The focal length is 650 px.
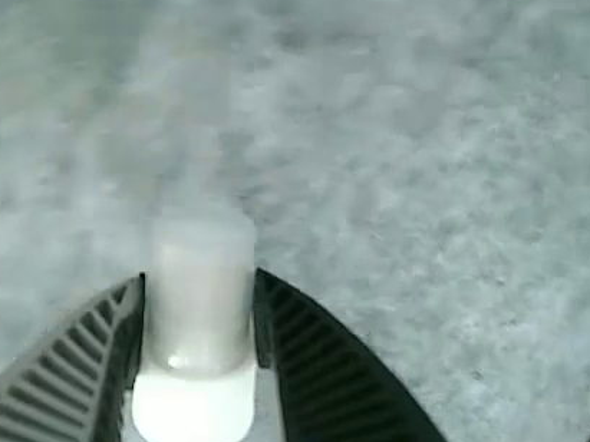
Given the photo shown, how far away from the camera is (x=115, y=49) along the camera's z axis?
129 mm

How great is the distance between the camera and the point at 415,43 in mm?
139

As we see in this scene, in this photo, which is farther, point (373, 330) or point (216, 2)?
point (373, 330)

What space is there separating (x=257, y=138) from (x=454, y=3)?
4.8 centimetres

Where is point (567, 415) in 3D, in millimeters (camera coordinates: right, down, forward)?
(85, 61, 218)

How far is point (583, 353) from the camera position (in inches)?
7.93

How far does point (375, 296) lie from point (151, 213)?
64 millimetres

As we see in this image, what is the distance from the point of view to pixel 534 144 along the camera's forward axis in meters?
0.16

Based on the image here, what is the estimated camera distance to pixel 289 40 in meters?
0.13

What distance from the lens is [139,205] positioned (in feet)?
0.49

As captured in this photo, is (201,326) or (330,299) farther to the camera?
(330,299)

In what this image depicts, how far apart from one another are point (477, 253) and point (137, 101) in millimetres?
95

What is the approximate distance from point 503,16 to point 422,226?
0.05m

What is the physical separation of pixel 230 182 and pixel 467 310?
0.255 feet

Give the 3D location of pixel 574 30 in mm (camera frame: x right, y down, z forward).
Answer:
(57, -39, 142)

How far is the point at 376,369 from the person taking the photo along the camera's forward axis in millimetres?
106

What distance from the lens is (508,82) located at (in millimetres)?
148

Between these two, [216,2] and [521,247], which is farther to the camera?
[521,247]

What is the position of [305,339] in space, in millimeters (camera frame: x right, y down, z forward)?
(2, 21, 115)

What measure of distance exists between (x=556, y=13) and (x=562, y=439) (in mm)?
144

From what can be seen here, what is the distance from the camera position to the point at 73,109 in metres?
0.14
